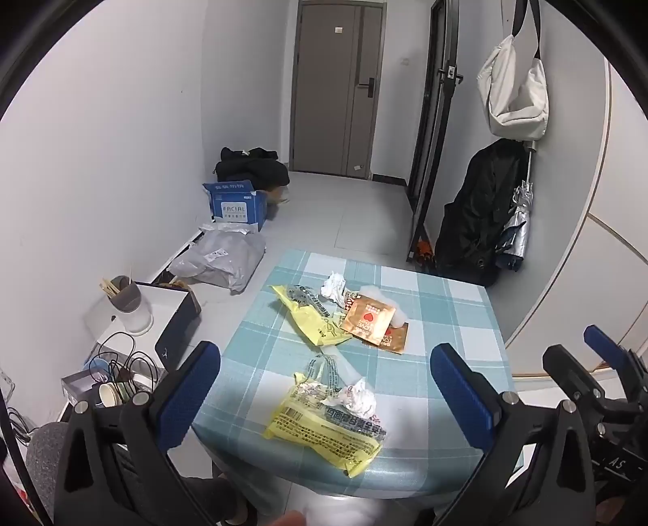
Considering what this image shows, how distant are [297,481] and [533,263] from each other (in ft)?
2.094

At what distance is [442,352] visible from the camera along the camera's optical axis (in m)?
0.095

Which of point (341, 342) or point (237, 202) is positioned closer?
point (341, 342)

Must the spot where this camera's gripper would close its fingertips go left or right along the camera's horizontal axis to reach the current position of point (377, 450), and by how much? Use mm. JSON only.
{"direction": "right", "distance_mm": 59}

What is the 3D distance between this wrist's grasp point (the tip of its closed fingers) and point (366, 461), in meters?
0.186

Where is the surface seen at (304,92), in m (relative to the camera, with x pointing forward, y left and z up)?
(1.994, 0.192, 1.837)

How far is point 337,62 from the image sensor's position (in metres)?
1.751

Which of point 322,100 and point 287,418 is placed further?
point 322,100

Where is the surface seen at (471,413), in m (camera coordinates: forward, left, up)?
(0.065, -0.050, -0.047)

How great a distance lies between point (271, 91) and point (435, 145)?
1.668m

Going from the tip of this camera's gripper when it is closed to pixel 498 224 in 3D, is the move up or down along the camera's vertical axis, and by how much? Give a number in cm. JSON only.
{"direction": "up", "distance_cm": 16.2}

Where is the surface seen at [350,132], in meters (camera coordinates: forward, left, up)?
(2.202, -0.265, 1.440)

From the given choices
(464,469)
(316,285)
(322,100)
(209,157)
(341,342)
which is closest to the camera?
(464,469)

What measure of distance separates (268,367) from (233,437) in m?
0.107

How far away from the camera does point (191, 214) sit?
1.147 m

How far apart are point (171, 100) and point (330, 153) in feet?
6.146

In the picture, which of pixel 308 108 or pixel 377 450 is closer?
pixel 377 450

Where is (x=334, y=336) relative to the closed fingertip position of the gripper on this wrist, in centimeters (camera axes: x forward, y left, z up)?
(19.0, -1.5, -4.4)

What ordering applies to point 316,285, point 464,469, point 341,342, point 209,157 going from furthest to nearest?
point 209,157
point 316,285
point 341,342
point 464,469

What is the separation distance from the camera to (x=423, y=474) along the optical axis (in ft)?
0.657

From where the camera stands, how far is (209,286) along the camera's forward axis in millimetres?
1025

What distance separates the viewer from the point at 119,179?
0.626 metres

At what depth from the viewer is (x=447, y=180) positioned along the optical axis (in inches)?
41.26

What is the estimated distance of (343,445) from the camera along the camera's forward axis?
0.219m

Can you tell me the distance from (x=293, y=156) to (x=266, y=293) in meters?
2.435

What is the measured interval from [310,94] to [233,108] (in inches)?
44.61

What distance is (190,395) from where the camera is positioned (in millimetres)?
75
